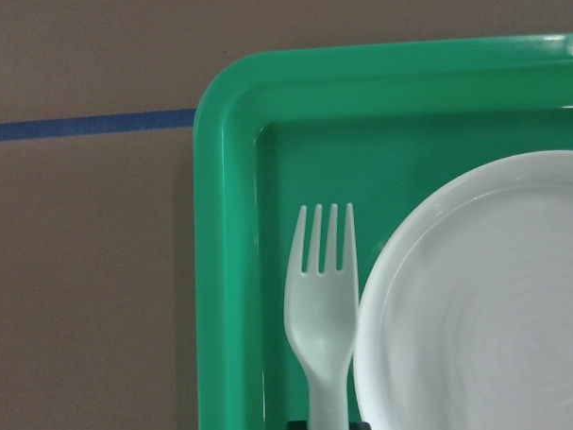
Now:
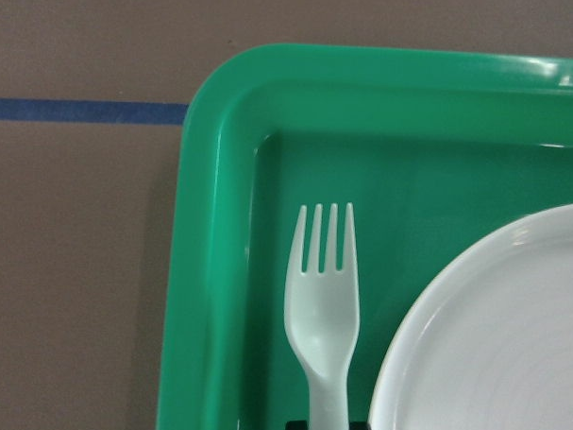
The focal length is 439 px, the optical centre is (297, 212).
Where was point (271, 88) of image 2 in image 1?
[264, 89]
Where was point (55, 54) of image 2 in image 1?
[85, 78]
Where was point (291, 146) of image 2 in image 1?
[288, 136]
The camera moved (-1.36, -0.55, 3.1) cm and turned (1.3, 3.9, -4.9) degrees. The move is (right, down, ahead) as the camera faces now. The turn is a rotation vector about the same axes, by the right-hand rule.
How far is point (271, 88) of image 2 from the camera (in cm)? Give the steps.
Same point in image 1: (264, 89)
Lens distortion: small
Corrected for the turn = (264, 89) rotated by (-1.3, -3.9, 4.9) degrees = (244, 95)
Shift in x = 244 − 271 = -27 px
Pixels from centre = 244 − 297 = -53 px
Depth = (focal length × move right − pixels from centre × move ahead) ÷ shift = (439 × (-1.36) − (-53) × 3.1) ÷ (-27) = (-597.04 − (-164.3)) ÷ (-27) = -432.74 ÷ (-27) = 16.0 cm
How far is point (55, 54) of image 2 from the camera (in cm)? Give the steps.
Same point in image 1: (85, 78)
Lens distortion: small
Corrected for the turn = (85, 78) rotated by (-1.3, -3.9, 4.9) degrees = (61, 65)
Shift in y = 65 − 54 = 11 px
Pixels from centre = 65 − 212 = -147 px
Depth = (focal length × move down − pixels from centre × move ahead) ÷ shift = (439 × (-0.55) − (-147) × 3.1) ÷ 11 = (-241.45 − (-455.7)) ÷ 11 = 214.25 ÷ 11 = 19.5 cm
